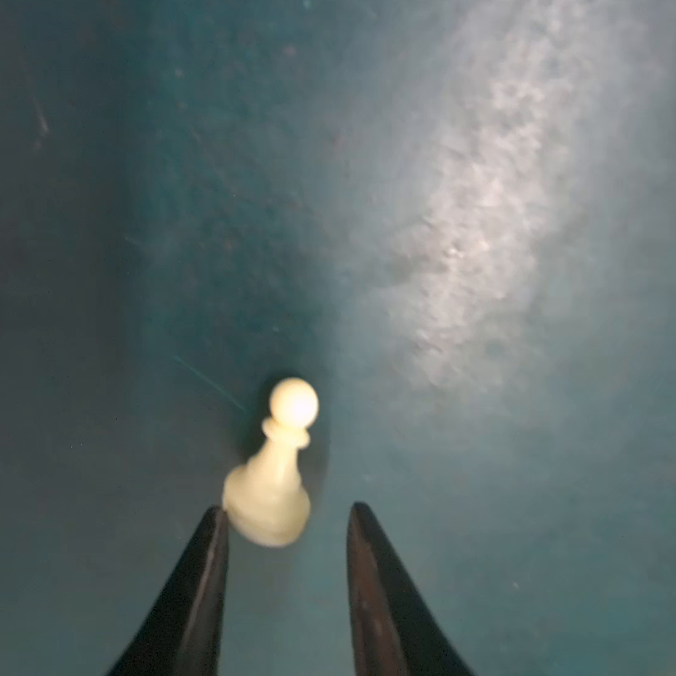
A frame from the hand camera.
Prompt: What translation, sideways and vertical only, points the jaws at the cream-white pawn near (266, 500), in metres?
Response: left by 0.005 m, up by 0.005 m

